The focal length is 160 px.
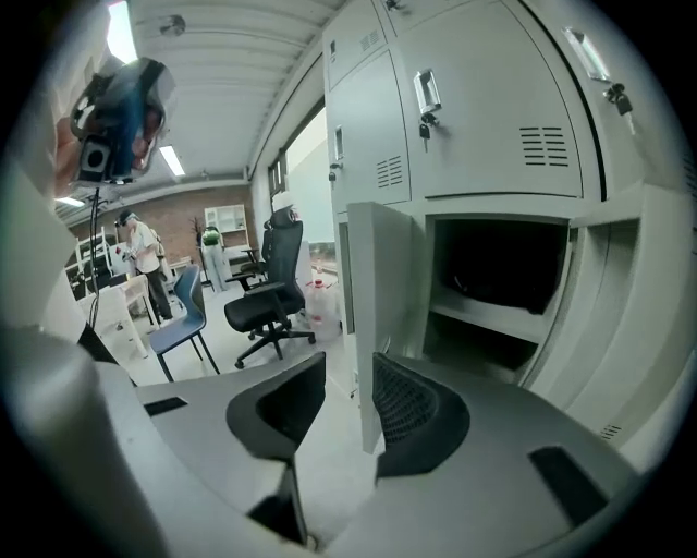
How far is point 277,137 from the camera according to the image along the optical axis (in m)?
2.275

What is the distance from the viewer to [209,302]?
2.499m

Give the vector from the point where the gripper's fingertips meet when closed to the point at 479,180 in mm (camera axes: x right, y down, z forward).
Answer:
(214, -206, 92)

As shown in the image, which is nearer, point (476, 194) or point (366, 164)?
point (476, 194)

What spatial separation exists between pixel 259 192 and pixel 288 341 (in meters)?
3.707

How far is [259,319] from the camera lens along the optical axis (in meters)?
0.939

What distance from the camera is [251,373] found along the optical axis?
0.064m

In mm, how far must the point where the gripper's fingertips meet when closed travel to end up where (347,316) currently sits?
514

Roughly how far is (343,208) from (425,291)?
33.5 centimetres

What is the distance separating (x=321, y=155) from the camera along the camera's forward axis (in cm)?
179.9

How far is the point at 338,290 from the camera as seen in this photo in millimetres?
1448

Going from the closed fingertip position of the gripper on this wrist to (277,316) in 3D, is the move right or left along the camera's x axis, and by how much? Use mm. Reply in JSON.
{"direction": "left", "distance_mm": 473}

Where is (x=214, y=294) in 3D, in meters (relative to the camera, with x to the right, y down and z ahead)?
(-2.890, 0.393, 2.905)

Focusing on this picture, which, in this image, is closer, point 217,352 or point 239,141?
point 217,352

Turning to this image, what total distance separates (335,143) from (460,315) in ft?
1.944

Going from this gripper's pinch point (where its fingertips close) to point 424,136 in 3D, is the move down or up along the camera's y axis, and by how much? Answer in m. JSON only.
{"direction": "up", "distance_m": 0.286}

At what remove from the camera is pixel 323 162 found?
1792 mm

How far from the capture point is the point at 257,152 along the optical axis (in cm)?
271.0

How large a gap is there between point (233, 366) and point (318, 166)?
239.6 centimetres

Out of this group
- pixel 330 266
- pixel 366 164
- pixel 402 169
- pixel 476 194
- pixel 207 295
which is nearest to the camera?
pixel 476 194

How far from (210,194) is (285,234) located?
13.728 feet

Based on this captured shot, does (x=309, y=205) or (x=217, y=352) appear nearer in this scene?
(x=217, y=352)

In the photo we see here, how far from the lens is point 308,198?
7.437ft

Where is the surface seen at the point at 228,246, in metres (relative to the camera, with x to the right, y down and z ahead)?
(-3.350, -0.814, 3.890)

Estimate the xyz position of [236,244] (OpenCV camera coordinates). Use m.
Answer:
(-3.159, -0.888, 4.032)

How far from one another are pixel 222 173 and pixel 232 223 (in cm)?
142.9

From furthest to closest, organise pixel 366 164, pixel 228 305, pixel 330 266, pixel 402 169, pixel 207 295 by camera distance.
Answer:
pixel 207 295 > pixel 330 266 > pixel 228 305 > pixel 366 164 > pixel 402 169
